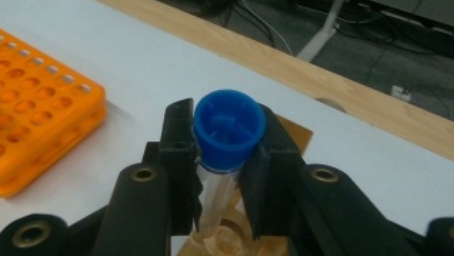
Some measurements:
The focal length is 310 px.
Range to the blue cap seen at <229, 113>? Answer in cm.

8.6

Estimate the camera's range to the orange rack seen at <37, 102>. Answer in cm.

27.6

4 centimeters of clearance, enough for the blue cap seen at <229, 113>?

Yes

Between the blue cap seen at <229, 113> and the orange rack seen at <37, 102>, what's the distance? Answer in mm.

238

